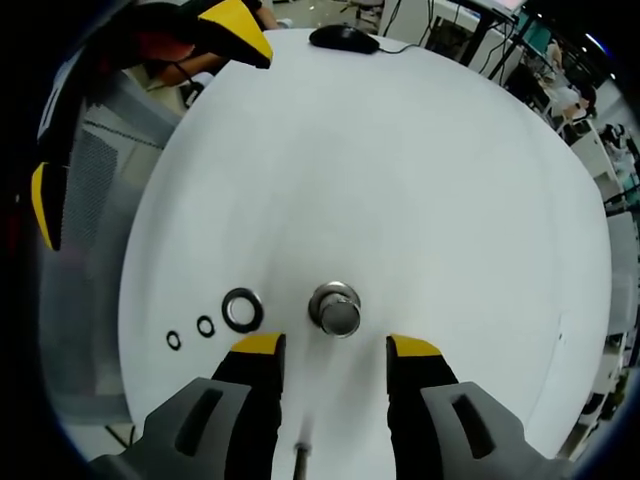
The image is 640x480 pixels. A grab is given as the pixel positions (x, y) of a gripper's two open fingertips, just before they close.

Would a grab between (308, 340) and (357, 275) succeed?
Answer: Yes

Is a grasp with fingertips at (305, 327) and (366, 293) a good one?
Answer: Yes

